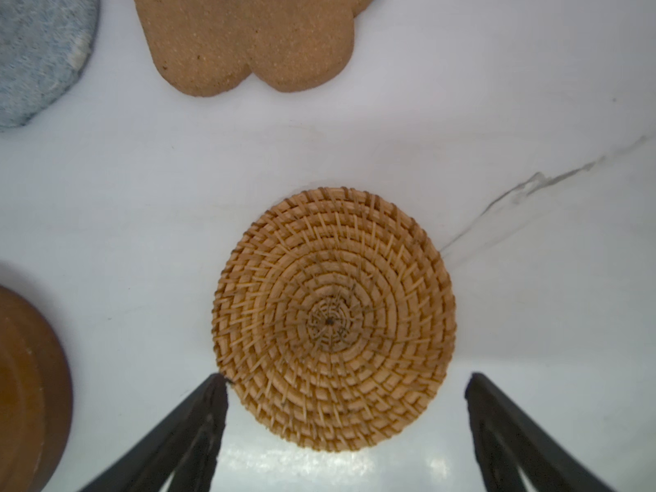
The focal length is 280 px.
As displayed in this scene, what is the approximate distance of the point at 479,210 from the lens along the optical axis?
0.120 meters

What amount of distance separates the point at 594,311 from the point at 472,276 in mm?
55

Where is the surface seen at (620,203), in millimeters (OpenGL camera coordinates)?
(131, 18, -114)

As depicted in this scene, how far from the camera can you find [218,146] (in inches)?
5.11

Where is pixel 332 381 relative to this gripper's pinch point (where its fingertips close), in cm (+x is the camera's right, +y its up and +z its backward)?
(-0.5, -0.6, -2.3)

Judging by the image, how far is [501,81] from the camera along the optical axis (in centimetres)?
11.9

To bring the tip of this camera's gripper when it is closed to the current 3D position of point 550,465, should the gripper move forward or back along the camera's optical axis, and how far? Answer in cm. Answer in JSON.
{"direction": "back", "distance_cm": 3.5}

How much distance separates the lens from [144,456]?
6.7cm

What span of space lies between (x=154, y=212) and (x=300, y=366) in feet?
0.305

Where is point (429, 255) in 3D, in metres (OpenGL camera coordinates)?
(0.044, -0.004, -0.116)

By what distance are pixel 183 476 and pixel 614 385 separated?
0.169 m

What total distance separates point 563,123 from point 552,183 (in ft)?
0.086

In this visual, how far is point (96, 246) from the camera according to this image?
13.4 cm

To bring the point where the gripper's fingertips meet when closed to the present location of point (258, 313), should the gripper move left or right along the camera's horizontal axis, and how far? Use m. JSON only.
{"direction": "left", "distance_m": 0.037}

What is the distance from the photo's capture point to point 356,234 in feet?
0.387

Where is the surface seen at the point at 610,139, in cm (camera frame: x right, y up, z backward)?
(12.8, 4.5, -11.5)

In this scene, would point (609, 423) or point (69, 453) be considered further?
point (69, 453)

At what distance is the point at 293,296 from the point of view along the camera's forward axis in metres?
0.121

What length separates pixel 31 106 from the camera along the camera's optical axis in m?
0.134

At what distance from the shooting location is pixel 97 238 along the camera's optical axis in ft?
0.439

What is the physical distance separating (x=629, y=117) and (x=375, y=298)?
0.138 metres

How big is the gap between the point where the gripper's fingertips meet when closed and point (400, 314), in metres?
0.038

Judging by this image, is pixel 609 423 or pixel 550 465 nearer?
pixel 550 465

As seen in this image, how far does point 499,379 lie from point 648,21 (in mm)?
166
